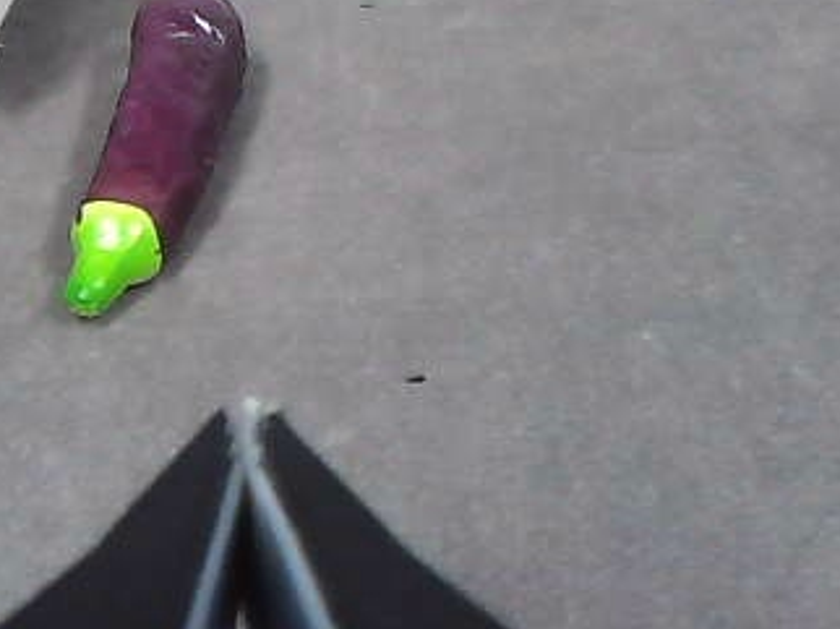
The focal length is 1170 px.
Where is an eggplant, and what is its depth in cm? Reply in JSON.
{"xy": [173, 110], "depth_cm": 37.5}
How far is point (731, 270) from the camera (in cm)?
35.4
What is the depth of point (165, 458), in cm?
29.5
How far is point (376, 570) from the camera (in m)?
0.092
